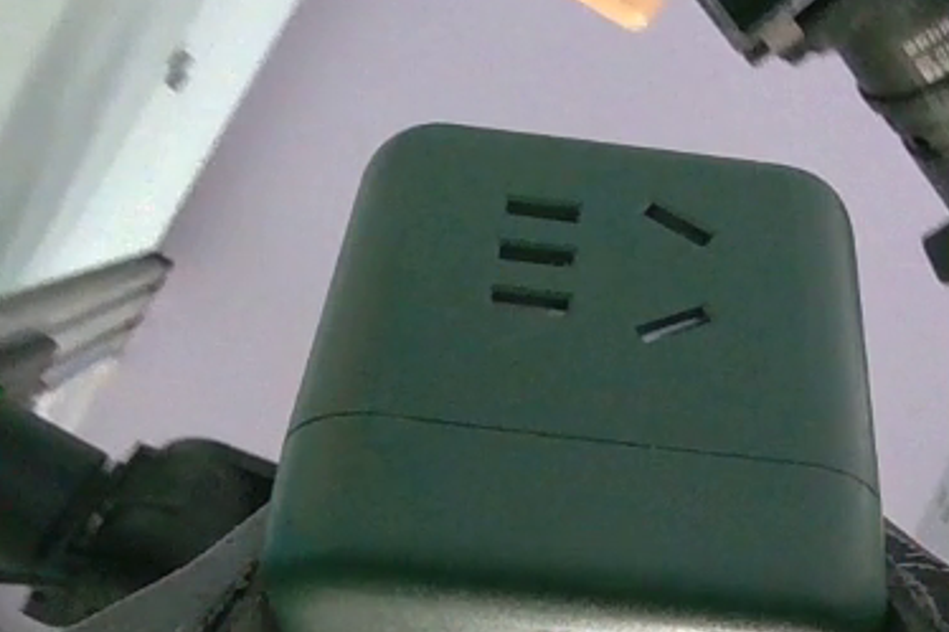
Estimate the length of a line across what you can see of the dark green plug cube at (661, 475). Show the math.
Physical size ≈ 5.5 cm
Opposite edges: (291, 429), (878, 502)
Apparent size = sqrt((878 - 291)^2 + (502 - 429)^2) = 592 px
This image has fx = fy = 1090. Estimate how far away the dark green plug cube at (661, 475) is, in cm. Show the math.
Distance from the camera = focal length * physical size / apparent size = 1090 * 5.5 / 592 = 10.1 cm
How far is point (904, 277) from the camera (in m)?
0.813
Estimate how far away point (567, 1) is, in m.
0.746
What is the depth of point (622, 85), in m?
0.762
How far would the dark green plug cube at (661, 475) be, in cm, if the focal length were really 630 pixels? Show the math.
Distance from the camera = focal length * physical size / apparent size = 630 * 5.5 / 592 = 5.9 cm
